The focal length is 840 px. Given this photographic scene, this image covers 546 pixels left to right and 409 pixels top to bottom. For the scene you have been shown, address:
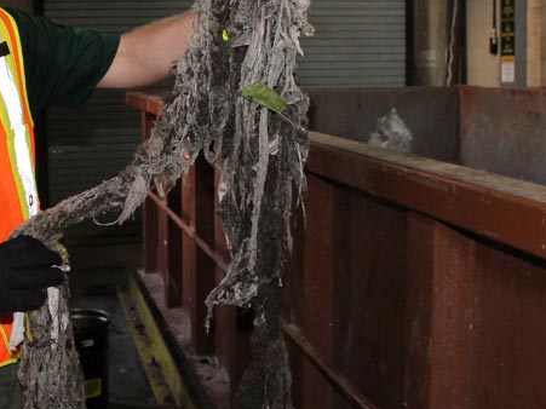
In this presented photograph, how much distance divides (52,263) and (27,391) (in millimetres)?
452

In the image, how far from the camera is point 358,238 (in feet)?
7.96

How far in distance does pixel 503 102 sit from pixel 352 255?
9.19ft

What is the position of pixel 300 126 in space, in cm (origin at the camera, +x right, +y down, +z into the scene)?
(6, -18, 189)

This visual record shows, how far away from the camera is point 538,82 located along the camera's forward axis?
25.1 feet

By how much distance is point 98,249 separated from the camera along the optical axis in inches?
296

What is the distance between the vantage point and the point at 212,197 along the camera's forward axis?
4281mm

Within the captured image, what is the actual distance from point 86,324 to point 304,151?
9.51 feet

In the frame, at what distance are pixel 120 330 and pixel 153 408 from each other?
57.7 inches

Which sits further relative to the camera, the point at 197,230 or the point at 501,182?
the point at 197,230

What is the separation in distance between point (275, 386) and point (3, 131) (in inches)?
37.3

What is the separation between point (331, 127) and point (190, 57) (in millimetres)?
3179

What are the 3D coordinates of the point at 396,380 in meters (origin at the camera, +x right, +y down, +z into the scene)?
(0.32, 0.45, 2.21)

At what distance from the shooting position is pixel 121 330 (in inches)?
239

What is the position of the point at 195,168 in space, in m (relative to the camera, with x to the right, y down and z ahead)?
(-0.40, -0.18, 4.27)

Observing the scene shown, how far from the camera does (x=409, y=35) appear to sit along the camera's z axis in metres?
9.36

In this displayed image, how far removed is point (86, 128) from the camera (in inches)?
328

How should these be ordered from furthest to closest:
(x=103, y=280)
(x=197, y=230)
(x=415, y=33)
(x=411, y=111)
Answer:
(x=415, y=33) → (x=103, y=280) → (x=411, y=111) → (x=197, y=230)

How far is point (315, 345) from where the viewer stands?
2.68 meters

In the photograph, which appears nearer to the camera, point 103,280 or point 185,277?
point 185,277

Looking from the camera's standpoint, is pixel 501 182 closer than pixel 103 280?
Yes

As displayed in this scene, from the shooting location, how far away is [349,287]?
2.52 m

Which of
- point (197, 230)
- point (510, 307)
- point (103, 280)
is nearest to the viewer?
point (510, 307)
